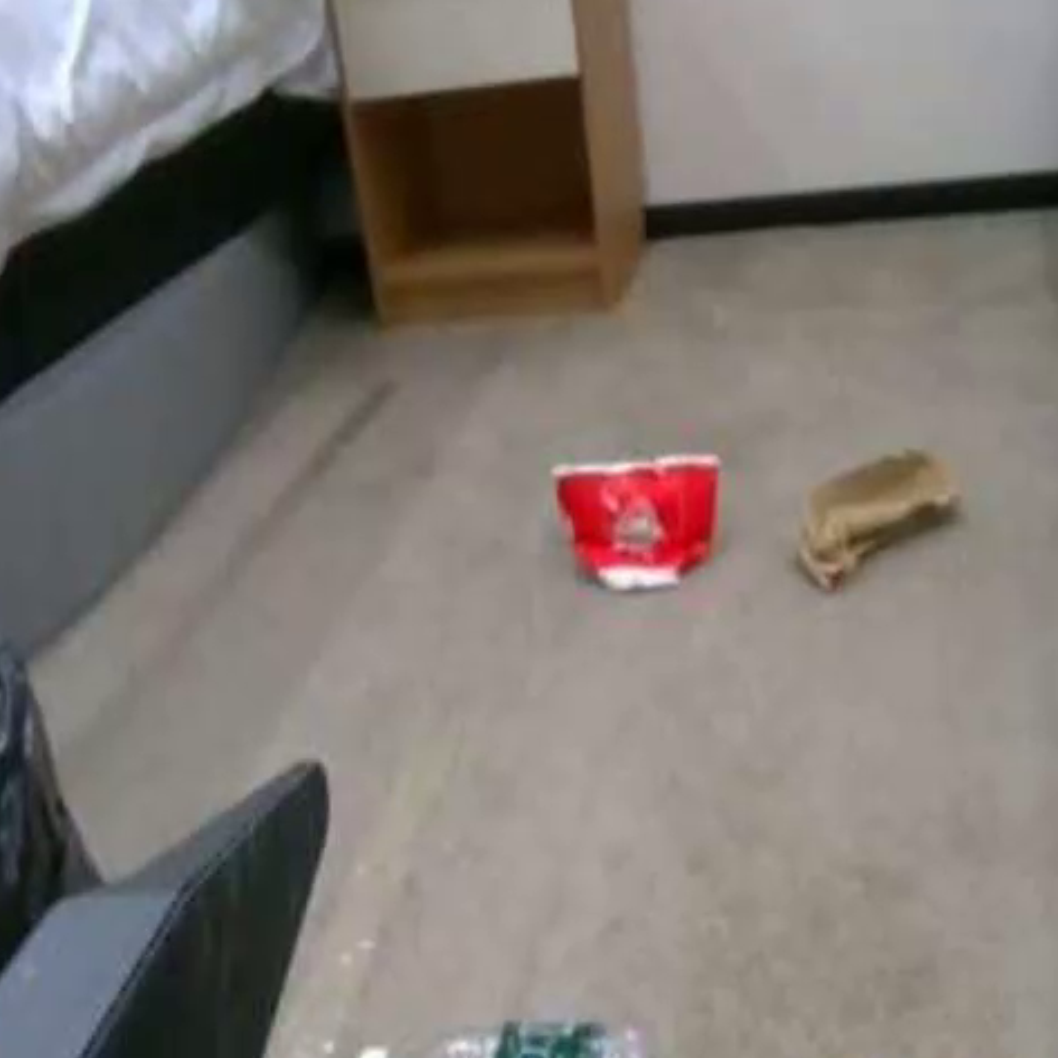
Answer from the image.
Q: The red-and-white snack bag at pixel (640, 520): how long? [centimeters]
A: 14.6 cm
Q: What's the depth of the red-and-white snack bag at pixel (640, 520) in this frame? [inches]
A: 43.6 in
